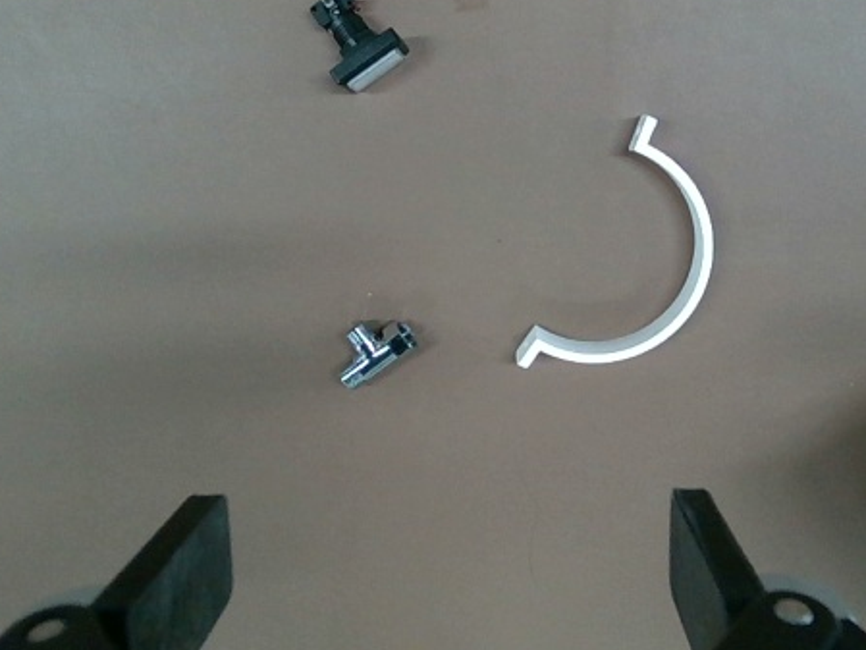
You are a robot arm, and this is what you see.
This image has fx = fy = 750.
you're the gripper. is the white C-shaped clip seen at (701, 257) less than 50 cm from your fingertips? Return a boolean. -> True
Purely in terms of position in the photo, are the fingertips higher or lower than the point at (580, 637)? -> Higher
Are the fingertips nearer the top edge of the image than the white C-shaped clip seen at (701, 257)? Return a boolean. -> False
